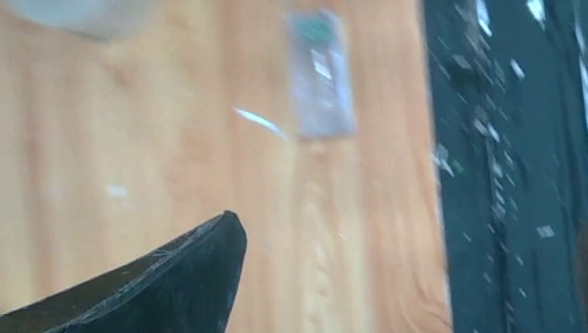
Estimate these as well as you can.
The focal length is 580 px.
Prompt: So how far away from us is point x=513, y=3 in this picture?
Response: About 35.7cm

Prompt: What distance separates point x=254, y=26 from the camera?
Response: About 39.5cm

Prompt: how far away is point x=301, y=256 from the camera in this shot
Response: About 38.5cm

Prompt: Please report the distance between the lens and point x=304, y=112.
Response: About 38.6cm

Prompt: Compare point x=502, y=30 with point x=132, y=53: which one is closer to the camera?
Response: Point x=502, y=30

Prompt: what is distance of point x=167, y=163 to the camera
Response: About 40.7cm

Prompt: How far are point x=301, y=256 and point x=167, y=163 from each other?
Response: About 10.8cm

